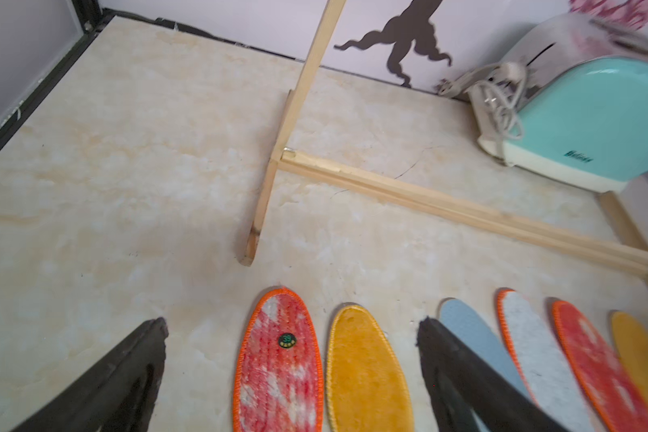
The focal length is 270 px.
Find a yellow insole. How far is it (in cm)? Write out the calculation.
Location: (368, 398)
Endpoints: (327, 369), (401, 369)
Apparent span = 401 - 327 = 74 px
Actual span: about 7.4 cm
Distance = focal length * actual span / apparent span = 270 * 7.4 / 74 = 27.0 cm
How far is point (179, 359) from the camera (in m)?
0.236
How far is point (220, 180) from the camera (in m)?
0.342
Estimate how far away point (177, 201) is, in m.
0.314
